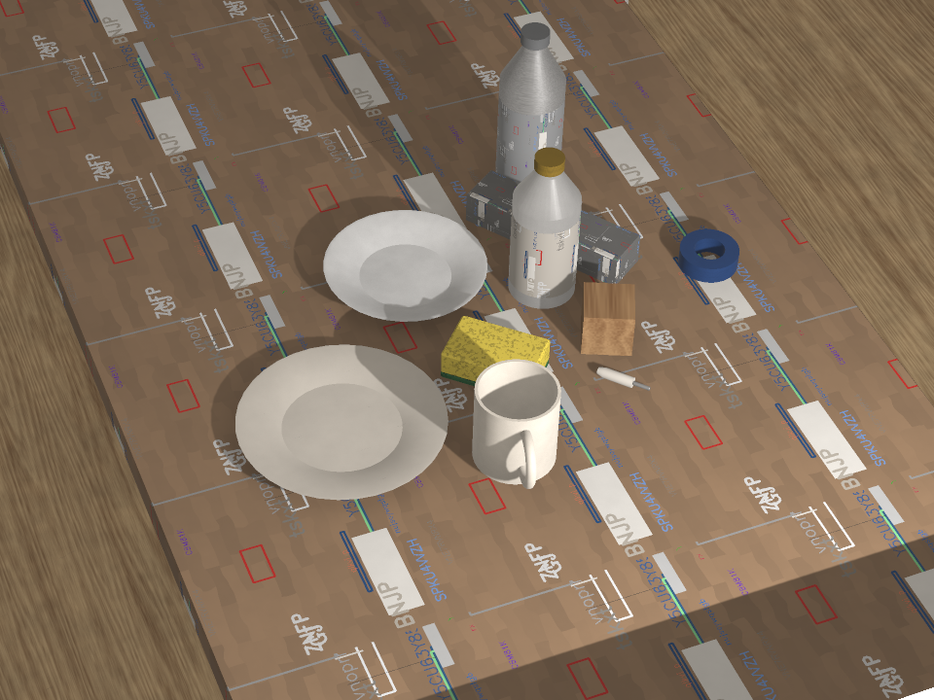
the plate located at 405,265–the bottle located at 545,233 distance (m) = 0.18
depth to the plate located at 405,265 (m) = 2.31
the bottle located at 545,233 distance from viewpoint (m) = 2.20
